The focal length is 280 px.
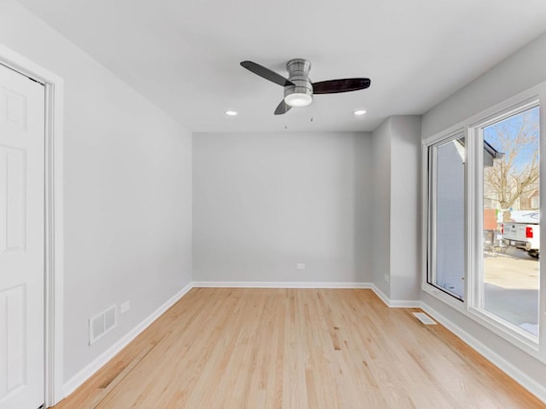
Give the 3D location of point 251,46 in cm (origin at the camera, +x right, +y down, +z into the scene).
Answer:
(-16, -120, 214)

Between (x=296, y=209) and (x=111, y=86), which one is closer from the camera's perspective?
(x=111, y=86)

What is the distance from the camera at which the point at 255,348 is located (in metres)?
2.71

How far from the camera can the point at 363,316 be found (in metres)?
3.48

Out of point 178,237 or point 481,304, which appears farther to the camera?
point 178,237

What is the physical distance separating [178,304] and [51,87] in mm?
2983

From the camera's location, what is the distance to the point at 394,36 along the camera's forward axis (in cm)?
200

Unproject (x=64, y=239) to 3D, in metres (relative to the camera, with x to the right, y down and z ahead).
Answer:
(-1.50, 0.25, 2.10)

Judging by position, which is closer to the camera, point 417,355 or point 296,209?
point 417,355

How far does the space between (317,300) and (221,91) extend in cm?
309

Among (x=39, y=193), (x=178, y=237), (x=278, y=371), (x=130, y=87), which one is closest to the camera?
(x=39, y=193)

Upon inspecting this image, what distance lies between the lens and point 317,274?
4.72 meters

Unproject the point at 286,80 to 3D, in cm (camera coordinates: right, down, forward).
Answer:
(11, -99, 222)

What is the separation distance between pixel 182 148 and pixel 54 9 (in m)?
2.63

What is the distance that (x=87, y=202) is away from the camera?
233 centimetres

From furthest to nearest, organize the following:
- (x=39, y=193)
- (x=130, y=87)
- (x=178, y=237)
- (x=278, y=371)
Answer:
(x=178, y=237) > (x=130, y=87) > (x=278, y=371) > (x=39, y=193)

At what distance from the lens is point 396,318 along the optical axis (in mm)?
3399

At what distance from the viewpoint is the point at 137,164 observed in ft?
10.1

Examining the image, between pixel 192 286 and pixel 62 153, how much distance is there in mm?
3254

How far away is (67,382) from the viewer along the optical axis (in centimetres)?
212

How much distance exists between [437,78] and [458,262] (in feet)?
6.50

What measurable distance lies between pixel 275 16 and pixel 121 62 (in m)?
1.45

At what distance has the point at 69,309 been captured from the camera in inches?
84.6
